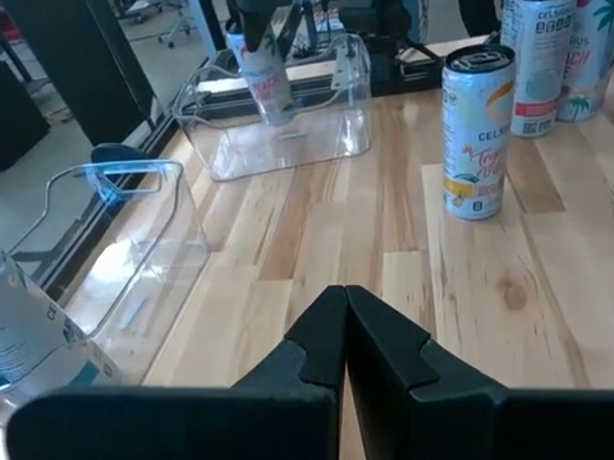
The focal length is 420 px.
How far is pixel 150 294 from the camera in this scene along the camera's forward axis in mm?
443

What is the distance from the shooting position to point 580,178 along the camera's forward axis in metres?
0.428

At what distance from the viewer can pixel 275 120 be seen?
55.6cm

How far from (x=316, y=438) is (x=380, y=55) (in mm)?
666

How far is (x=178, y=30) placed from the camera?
447.1cm

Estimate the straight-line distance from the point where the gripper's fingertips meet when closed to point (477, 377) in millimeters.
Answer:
50

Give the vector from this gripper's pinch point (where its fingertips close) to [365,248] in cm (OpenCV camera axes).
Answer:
(4.8, -0.1, 31.4)

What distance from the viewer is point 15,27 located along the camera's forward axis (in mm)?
2230

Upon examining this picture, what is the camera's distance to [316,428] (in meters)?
0.035

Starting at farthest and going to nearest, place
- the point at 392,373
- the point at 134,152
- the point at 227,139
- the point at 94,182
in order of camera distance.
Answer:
the point at 134,152
the point at 227,139
the point at 94,182
the point at 392,373

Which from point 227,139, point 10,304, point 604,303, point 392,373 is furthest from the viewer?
point 227,139

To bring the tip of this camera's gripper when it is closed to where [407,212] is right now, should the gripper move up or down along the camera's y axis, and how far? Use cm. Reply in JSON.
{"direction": "up", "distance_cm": 3.9}

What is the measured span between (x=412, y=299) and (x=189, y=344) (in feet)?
0.677

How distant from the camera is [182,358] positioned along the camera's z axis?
1.217 ft

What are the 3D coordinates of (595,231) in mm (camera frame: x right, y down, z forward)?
(264, 2, 373)

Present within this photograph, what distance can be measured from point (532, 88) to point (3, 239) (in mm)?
2789

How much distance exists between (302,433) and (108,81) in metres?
3.107

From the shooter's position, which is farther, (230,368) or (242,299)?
(242,299)

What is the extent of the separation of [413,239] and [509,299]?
0.109 metres

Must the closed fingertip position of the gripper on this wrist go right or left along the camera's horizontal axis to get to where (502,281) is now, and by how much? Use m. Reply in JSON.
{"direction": "right", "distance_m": 0.158}

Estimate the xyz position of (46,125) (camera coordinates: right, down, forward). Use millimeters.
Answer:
(-2202, -882, 3505)

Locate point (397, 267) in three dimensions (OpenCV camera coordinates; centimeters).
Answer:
(8.6, 3.6, 39.5)

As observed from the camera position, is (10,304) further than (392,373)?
Yes

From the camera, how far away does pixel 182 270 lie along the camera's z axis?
459 millimetres

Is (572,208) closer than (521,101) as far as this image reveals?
Yes

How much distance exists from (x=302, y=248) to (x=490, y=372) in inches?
8.56

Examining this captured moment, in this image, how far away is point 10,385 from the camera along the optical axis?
10.52 inches
